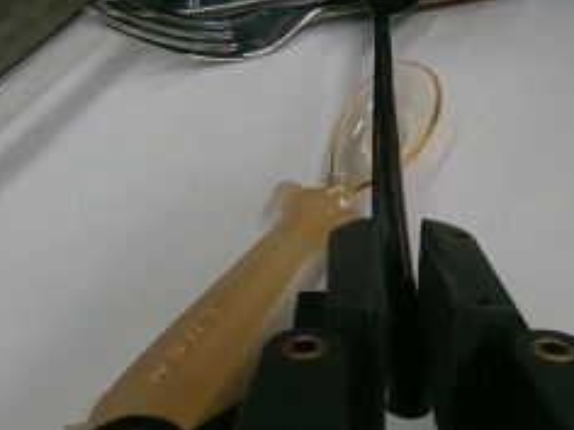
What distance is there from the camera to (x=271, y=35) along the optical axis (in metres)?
0.18

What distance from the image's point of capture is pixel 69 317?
134mm

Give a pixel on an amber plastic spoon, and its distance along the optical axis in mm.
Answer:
(237, 304), 105 mm

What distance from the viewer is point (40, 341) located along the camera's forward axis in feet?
0.43

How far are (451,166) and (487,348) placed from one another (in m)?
0.09

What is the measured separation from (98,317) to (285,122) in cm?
7.7

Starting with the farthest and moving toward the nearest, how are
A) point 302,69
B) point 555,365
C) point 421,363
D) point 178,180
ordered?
1. point 302,69
2. point 178,180
3. point 421,363
4. point 555,365

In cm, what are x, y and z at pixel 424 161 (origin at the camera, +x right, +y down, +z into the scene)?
(4.2, -1.6, 15.6)

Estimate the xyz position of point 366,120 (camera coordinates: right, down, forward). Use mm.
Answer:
(25, -29, 161)

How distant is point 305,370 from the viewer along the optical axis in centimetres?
6.3

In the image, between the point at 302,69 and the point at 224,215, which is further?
the point at 302,69

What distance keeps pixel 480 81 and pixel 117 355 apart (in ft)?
0.46

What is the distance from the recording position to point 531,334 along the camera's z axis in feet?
0.22

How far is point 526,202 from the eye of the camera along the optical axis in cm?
14.7

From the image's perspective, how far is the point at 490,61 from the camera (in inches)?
7.03

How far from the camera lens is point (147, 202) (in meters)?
0.15

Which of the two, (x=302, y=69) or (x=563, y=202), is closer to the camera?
(x=563, y=202)

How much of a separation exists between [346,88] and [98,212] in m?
0.09
